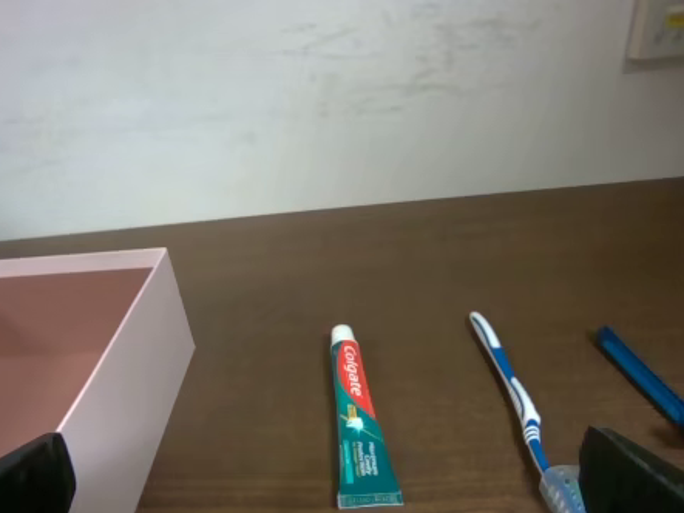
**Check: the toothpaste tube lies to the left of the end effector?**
no

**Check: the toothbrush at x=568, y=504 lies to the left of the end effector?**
no

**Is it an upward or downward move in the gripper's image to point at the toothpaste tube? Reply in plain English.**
Looks like down.

